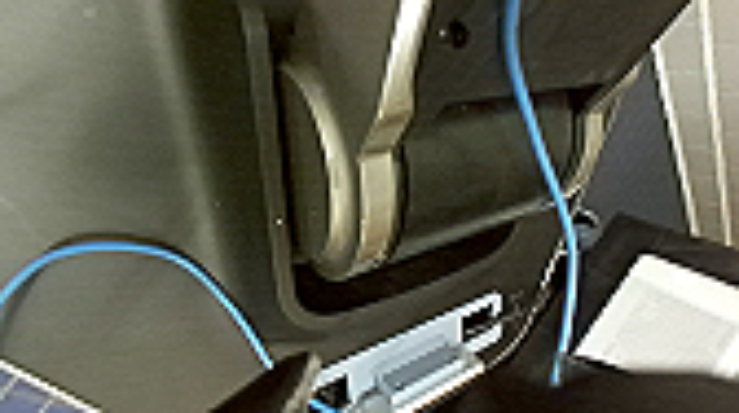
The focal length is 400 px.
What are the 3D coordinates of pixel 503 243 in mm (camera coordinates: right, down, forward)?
(111, 21, 315)

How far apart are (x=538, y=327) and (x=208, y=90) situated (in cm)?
84.0

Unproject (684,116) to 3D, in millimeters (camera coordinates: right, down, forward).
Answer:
(945, -300, 1158)

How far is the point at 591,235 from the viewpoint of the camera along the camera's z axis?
0.931 m

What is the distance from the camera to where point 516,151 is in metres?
0.198

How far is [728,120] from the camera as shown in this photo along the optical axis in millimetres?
1097

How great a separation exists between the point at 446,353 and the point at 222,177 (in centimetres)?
22.7

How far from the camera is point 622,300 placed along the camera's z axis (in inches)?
31.04

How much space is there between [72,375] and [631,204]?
1.450 m

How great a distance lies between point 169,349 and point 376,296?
12.9 cm

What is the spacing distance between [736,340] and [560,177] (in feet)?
2.371

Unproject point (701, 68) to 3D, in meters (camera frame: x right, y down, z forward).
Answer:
(0.867, -0.385, 1.006)

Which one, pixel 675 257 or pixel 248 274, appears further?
pixel 675 257

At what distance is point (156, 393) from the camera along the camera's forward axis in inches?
8.84

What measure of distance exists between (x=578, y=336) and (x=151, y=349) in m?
0.815

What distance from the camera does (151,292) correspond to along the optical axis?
0.688ft

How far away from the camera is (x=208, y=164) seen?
209mm

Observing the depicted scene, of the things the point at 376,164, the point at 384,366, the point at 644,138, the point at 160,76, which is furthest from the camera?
the point at 644,138

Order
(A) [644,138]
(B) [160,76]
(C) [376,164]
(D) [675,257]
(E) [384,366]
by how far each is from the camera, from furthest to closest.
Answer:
(A) [644,138], (D) [675,257], (E) [384,366], (B) [160,76], (C) [376,164]

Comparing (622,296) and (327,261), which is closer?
(327,261)

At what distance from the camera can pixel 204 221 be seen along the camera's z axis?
21.6cm

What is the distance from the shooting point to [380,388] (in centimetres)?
30.2

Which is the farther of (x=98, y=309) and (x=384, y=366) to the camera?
(x=384, y=366)
